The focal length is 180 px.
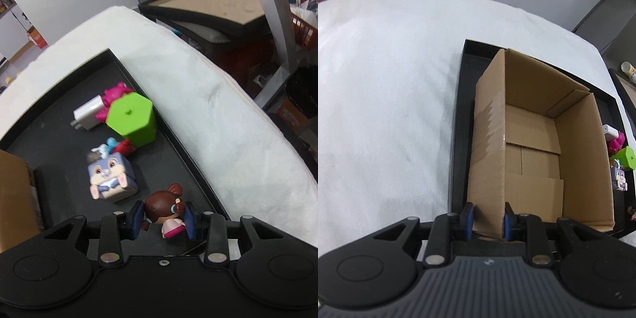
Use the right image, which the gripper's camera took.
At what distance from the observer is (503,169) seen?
0.431ft

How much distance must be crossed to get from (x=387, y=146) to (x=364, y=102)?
0.082 metres

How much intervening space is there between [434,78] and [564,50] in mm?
402

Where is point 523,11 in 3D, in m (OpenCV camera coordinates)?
(0.140, -0.479, 0.439)

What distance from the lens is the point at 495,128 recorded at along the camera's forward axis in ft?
0.497

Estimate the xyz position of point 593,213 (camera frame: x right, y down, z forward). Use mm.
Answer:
(139, 65, 182)

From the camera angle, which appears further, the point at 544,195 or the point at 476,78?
the point at 476,78

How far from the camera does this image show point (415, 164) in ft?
0.715

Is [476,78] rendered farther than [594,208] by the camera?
Yes

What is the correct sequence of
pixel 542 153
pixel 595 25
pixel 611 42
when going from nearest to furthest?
pixel 542 153
pixel 611 42
pixel 595 25

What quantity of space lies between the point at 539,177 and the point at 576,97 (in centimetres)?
12.7

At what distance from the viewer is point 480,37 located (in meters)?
0.331

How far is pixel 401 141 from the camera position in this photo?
0.725 ft

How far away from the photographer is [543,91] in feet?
0.746

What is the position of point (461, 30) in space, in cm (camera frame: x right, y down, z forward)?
(-3.7, -27.6, 32.4)

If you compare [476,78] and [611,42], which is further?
[611,42]

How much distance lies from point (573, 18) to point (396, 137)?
1.703 metres

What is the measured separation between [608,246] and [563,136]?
225 mm

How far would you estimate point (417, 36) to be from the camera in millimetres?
288

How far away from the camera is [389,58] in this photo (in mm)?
255

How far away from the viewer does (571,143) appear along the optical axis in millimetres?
237

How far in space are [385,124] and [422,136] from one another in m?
0.055

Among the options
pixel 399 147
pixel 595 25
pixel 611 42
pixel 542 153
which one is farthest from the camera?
pixel 595 25
